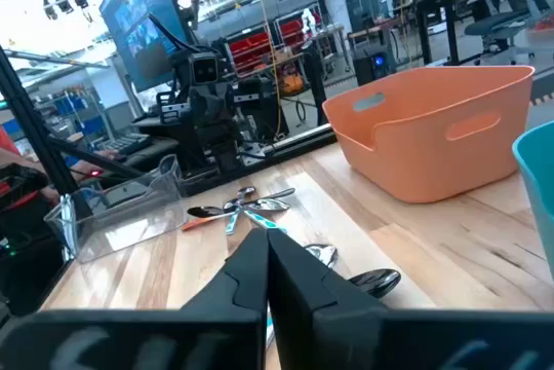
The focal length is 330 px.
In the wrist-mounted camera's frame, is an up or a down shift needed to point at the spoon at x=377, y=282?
down

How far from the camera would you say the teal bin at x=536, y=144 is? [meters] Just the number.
0.232

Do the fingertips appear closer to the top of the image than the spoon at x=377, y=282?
yes

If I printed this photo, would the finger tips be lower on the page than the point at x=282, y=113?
yes

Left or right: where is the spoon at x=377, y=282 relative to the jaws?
right

